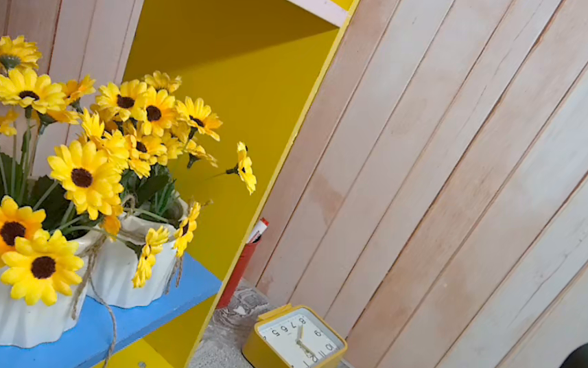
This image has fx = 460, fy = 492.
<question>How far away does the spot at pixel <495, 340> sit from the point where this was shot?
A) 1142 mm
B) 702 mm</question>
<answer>B)</answer>
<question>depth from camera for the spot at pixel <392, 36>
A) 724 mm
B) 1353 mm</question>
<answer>A)</answer>
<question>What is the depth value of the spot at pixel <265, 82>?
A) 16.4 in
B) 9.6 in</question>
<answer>A)</answer>
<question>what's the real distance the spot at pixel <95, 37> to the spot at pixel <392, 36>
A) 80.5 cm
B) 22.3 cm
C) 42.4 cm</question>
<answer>C)</answer>
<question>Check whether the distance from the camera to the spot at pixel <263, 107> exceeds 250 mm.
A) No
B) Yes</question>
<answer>B)</answer>
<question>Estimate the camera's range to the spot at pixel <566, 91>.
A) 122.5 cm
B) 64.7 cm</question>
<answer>B)</answer>
